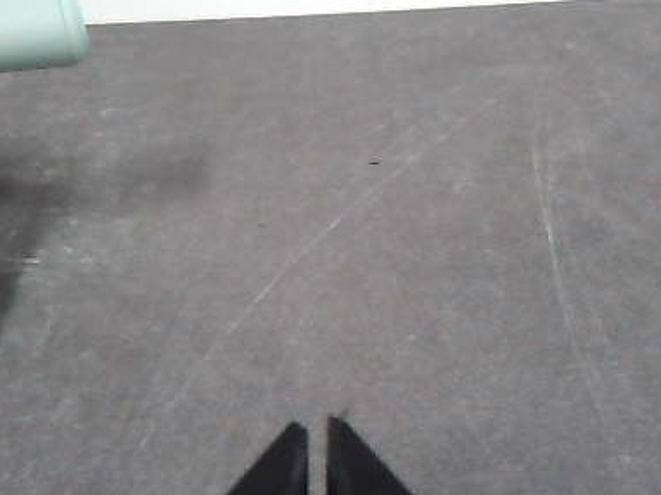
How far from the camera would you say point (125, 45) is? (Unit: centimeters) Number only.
64.5
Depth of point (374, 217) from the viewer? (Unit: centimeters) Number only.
40.8
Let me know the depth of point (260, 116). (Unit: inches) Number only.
20.5
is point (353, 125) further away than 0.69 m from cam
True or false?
False
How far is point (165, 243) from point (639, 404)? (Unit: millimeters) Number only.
227
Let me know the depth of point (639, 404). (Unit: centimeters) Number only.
29.1
